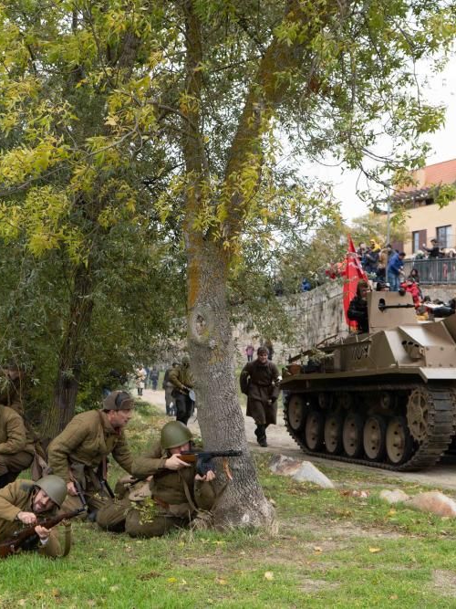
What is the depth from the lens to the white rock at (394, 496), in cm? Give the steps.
Opposite edges: (379, 497), (409, 495)
Physical size parallel to the image plane ~ 33.8 cm
Size in pixels = sqrt((409 - 379)**2 + (497 - 495)**2) = 30 px
Focal length ~ 980 px
Depth = focal length * physical size / size in pixels = 980 * 33.8 / 30 = 1104.1 cm
